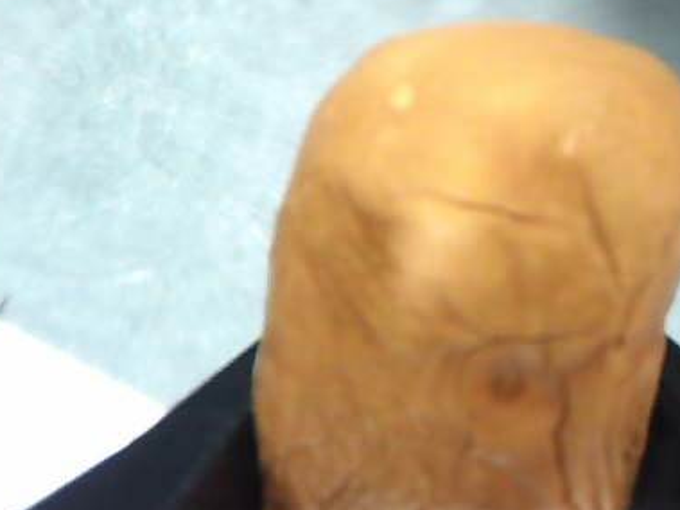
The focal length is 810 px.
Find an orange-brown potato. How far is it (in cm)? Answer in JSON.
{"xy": [496, 196], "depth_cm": 7.8}
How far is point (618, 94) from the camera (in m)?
0.177
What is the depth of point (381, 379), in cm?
7.9
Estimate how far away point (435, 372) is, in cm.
7.8
